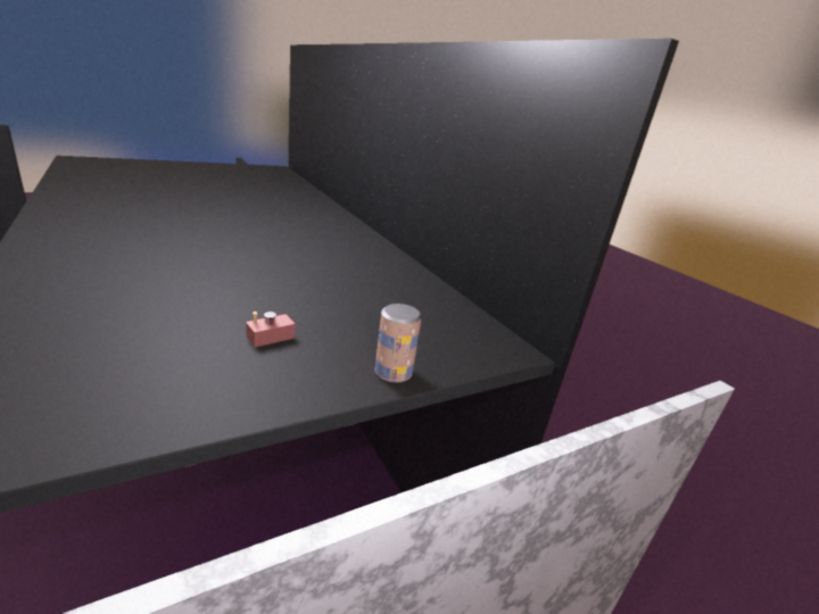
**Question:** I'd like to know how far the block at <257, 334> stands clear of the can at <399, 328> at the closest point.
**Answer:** 6.8 inches

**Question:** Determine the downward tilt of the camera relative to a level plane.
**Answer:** 26 degrees

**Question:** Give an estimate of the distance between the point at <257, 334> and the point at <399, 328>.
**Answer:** 10.6 inches

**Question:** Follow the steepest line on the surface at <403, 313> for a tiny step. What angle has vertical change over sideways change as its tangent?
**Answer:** 0 degrees

